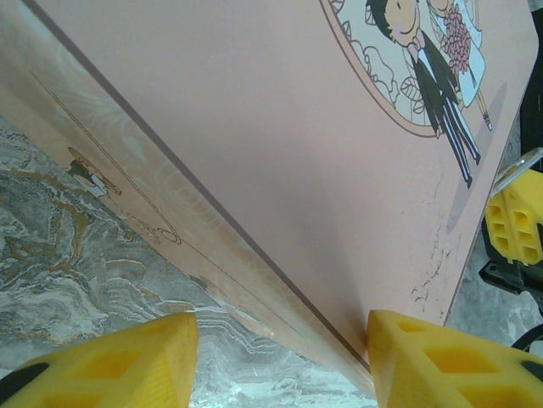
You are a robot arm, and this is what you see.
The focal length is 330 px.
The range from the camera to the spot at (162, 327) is 7.9 cm.
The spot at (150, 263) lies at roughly 14.1 cm from the camera.
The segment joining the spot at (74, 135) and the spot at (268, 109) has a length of 4.6 cm.
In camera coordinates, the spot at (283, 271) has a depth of 7.7 cm.
